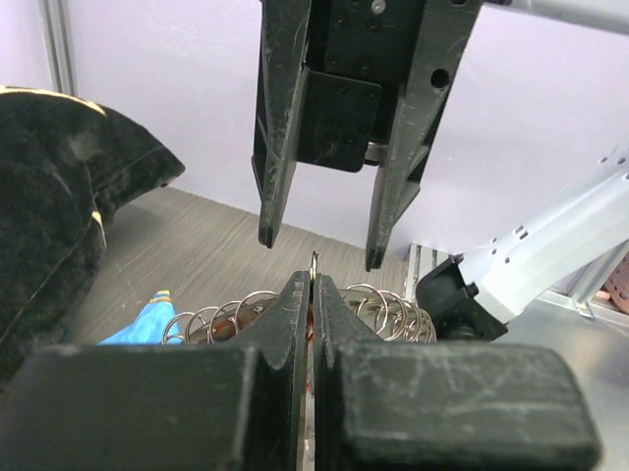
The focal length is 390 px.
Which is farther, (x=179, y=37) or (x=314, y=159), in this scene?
(x=179, y=37)

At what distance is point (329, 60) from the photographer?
0.588 ft

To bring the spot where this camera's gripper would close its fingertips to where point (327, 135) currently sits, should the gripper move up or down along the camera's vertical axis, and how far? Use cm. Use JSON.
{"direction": "up", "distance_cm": 7.0}

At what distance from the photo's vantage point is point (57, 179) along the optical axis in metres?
0.358

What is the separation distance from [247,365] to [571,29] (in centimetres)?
65.8

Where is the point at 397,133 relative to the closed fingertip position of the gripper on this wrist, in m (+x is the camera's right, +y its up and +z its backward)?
(0.036, 0.059, -0.007)

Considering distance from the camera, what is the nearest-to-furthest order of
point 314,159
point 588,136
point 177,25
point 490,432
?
point 490,432 → point 314,159 → point 588,136 → point 177,25

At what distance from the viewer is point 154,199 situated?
68.8 centimetres

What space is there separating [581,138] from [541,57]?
0.138m

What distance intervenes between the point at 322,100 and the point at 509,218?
57.1cm

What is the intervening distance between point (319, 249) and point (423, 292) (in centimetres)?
27.1

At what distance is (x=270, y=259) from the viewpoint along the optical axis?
1.978ft

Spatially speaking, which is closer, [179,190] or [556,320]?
[556,320]

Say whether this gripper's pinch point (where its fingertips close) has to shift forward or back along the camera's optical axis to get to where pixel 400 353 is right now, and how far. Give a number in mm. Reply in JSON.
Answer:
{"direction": "back", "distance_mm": 115}

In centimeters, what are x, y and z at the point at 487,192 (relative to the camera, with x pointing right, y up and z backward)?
(29.1, 7.5, -64.4)

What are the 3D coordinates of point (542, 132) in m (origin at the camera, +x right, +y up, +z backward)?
(0.346, 0.159, -0.581)

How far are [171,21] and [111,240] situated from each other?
38.7 cm

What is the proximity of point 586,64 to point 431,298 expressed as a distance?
0.421 meters

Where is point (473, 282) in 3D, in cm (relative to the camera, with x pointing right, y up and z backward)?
(14.7, -4.2, -35.6)

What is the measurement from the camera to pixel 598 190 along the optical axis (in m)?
0.304

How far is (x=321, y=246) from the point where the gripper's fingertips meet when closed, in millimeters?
511

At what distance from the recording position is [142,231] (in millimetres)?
602

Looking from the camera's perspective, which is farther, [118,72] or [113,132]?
[118,72]

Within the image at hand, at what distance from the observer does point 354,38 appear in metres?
0.172

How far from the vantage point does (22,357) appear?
10.65 inches

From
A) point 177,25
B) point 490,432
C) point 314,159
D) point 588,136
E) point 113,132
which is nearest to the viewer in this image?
point 490,432

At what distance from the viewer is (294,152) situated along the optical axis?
0.185 meters
